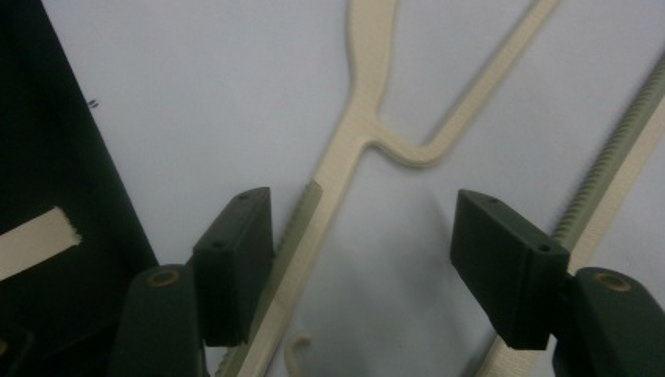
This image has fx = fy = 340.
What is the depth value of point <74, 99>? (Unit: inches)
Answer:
4.6
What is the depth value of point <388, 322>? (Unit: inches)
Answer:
4.1
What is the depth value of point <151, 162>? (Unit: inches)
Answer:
4.4
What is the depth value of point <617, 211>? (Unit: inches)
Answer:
4.4
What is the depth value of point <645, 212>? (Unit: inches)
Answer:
4.5
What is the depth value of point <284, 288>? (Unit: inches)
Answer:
4.0
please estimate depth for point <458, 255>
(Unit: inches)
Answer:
3.7
